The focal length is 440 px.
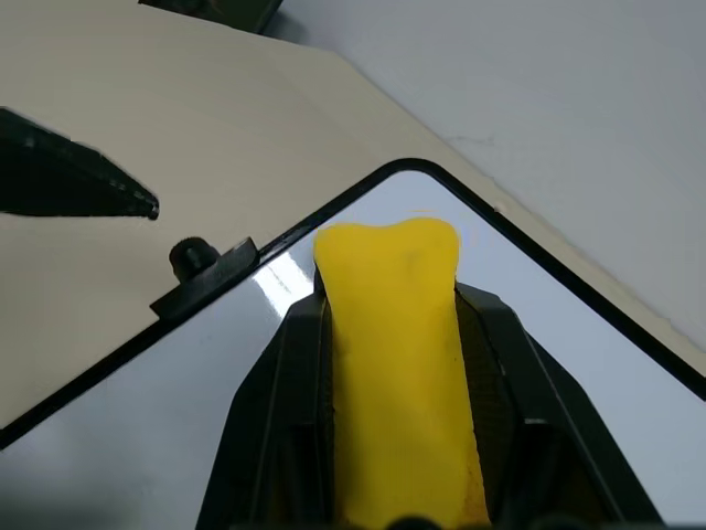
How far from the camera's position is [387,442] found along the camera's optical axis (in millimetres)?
84

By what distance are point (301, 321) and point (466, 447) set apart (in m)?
0.039

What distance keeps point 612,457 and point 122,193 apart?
0.111 m

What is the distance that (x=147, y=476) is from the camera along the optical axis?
91 millimetres

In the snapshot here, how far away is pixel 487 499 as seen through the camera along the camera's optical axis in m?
0.075

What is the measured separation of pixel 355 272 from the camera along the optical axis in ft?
0.337

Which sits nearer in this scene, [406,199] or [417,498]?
[417,498]

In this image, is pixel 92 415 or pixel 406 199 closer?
pixel 92 415

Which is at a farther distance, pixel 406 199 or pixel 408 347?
pixel 406 199

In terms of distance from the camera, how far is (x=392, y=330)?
0.094 metres

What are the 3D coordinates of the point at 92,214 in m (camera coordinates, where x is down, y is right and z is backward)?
(-0.012, -0.061, -0.103)

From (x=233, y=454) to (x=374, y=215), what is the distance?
81 millimetres

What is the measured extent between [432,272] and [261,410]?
54 millimetres

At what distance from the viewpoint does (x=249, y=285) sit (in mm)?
115

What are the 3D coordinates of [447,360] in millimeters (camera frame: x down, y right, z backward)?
(20, 21, -90)

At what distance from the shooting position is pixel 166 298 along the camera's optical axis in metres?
0.107

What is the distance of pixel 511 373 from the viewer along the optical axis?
6.8cm

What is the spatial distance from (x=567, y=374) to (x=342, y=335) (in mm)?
44

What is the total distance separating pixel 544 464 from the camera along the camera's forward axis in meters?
0.064

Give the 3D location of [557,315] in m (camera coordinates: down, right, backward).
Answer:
(0.013, 0.054, -0.112)

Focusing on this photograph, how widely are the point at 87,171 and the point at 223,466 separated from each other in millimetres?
77
